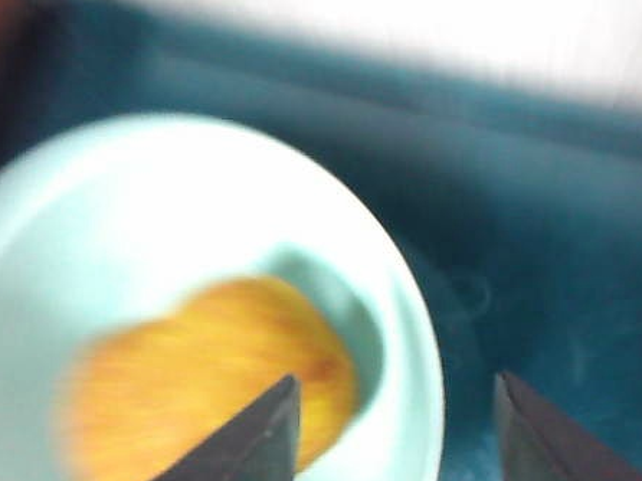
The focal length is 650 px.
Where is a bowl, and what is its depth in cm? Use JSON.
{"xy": [131, 212], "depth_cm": 16.5}
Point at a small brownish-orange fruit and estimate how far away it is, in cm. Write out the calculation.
Location: (157, 385)
Edge pixels: (61, 414), (349, 358)
Apparent size = sqrt((349 - 61)^2 + (414 - 358)^2) = 293 px
Real size ≈ 7.0 cm
Distance from the camera = focal length * real size / apparent size = 650 * 7.0 / 293 = 15.5 cm
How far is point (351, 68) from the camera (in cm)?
20.0
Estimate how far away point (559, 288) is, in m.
0.180
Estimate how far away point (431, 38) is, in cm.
19.9
